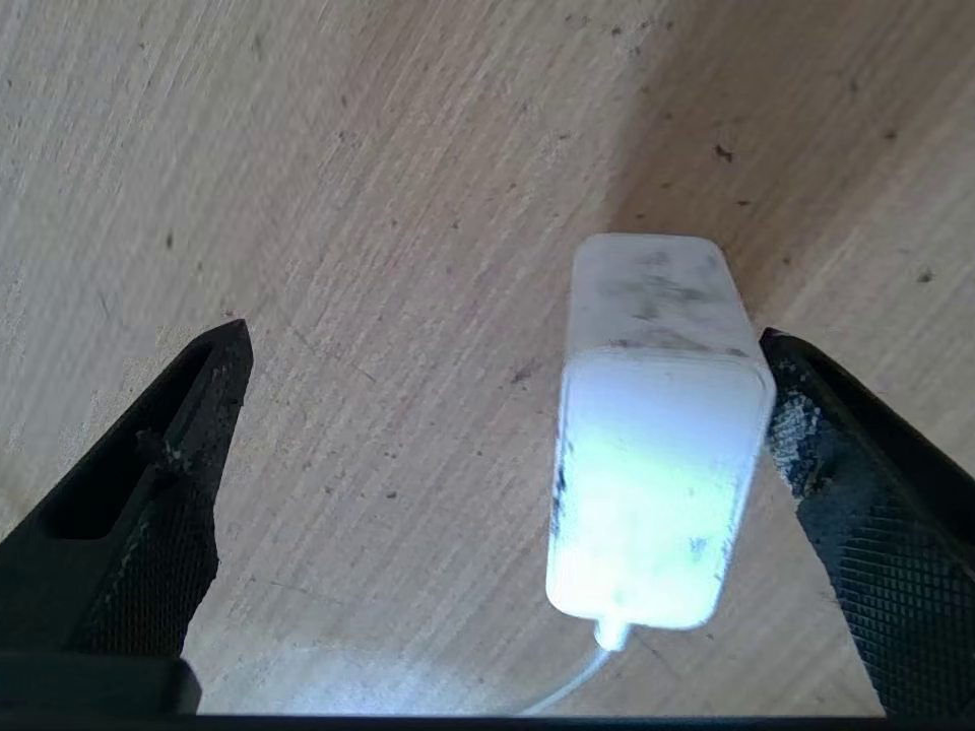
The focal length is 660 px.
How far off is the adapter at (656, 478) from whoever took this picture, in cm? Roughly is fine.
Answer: The adapter at (656, 478) sits about 10cm away.
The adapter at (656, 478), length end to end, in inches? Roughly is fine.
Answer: It comes to about 3in.
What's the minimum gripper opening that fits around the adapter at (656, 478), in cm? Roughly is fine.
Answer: Something like 3cm.
